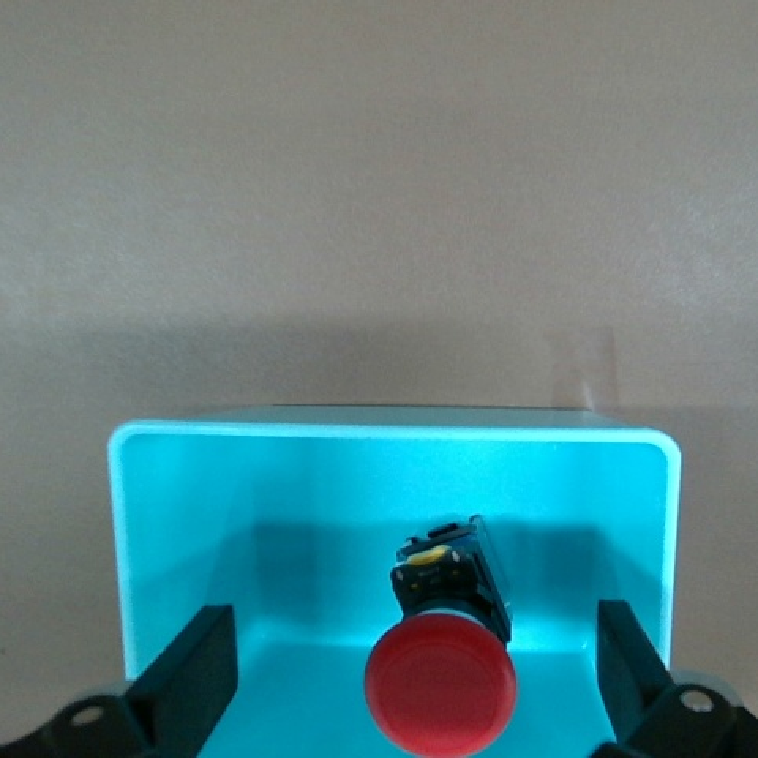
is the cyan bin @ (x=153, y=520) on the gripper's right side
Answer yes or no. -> no
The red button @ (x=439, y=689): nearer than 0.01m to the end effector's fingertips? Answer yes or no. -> no
